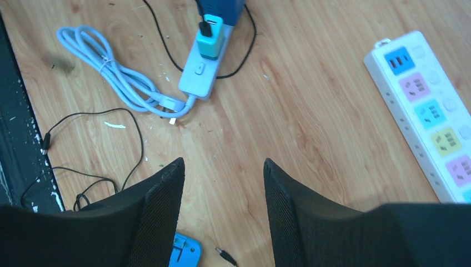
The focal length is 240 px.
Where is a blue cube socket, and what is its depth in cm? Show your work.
Position in the image: (397, 58)
Edge pixels: (395, 50), (404, 71)
Size in the image = √((404 − 395)² + (71 − 50)²) = 23 px
True size ≈ 3.2 cm
Depth = focal length × true size / size in the image = 240 × 3.2 / 23 = 33.4 cm
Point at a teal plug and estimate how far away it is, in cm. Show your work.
Position in the image: (210, 44)
Edge pixels: (205, 58), (215, 16)
Size in the image = √((215 − 205)² + (58 − 16)²) = 43 px
True size ≈ 5.5 cm
Depth = focal length × true size / size in the image = 240 × 5.5 / 43 = 30.7 cm
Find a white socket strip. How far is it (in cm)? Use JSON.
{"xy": [427, 108], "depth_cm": 32.5}
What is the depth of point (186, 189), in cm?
34.9
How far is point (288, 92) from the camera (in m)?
0.364
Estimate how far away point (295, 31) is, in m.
0.375
